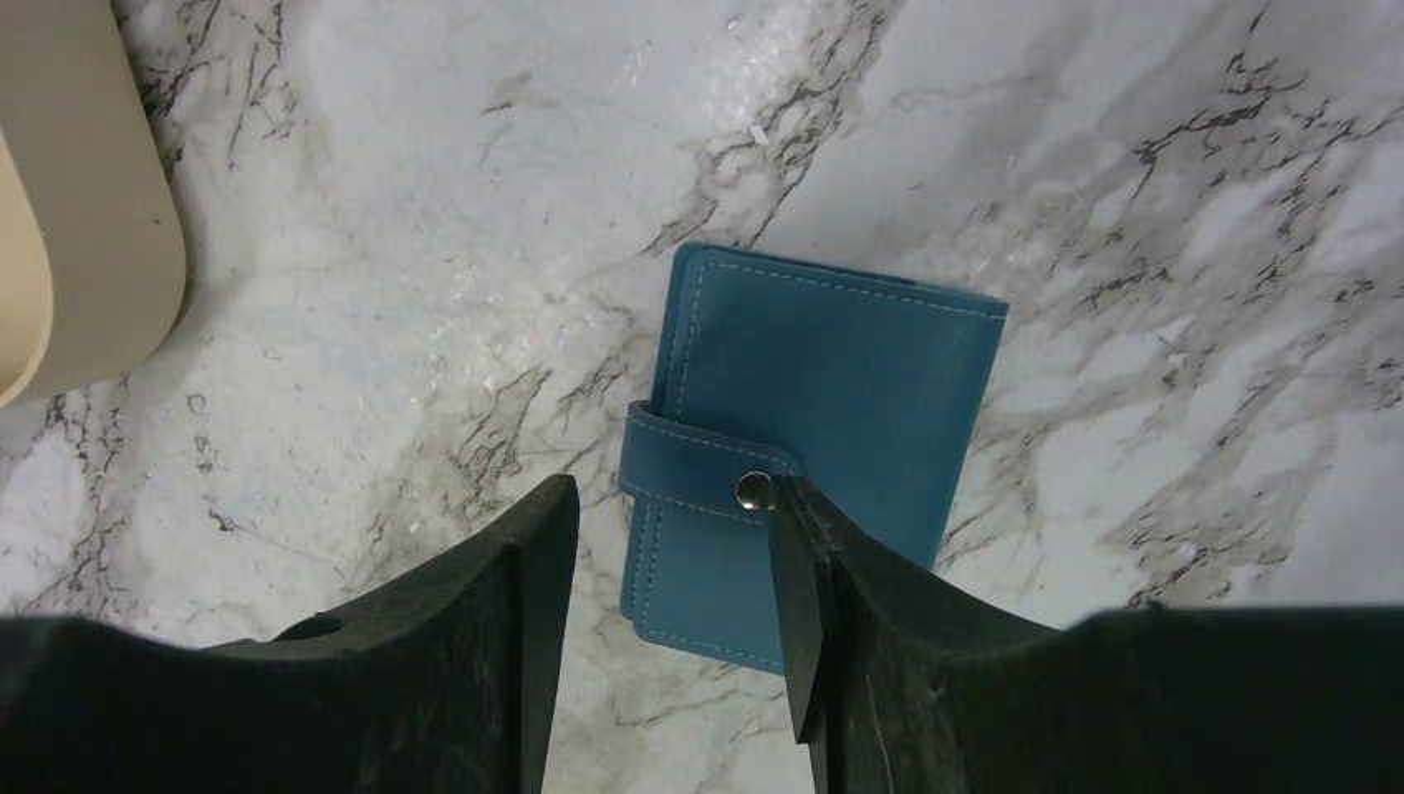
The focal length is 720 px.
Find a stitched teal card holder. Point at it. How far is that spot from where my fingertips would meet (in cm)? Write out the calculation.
Where the fingertips would meet: at (674, 490), depth ≈ 14.9 cm
Stitched teal card holder: at (822, 376), depth ≈ 16.9 cm
Ahead = object depth - fingertip depth = 16.9 - 14.9 = 2.0 cm
Right of the fingertips ≈ 3.4 cm
Down from the fingertips ≈ -2.4 cm
Total distance = √(ahead² + right² + down²) = √(2.0² + 3.4² + (-2.4)²) = 4.6 cm
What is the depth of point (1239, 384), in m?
0.175
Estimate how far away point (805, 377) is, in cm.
16.9
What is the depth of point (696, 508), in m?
0.174
